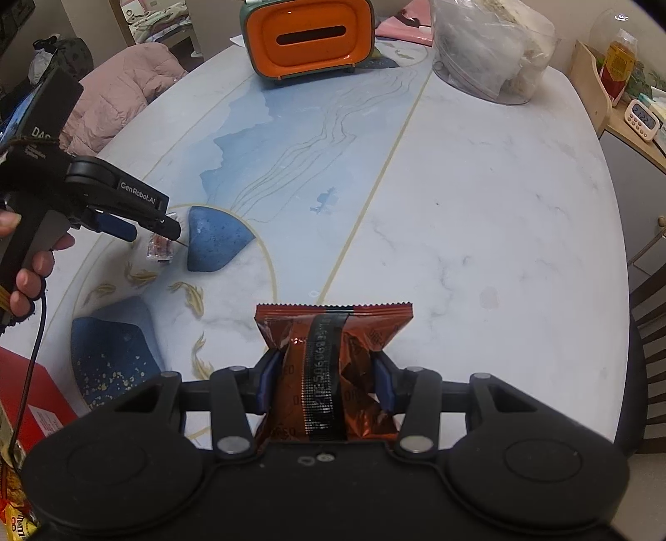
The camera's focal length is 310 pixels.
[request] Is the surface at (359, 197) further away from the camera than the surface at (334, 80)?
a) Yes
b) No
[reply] b) No
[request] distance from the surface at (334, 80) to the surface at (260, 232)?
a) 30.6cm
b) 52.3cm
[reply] a) 30.6cm
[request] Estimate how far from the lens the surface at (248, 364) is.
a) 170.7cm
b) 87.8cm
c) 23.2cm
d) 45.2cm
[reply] c) 23.2cm
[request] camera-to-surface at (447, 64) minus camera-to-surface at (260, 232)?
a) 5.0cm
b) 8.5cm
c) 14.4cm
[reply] b) 8.5cm
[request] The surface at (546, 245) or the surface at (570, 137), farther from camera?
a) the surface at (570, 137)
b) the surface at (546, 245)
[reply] a) the surface at (570, 137)
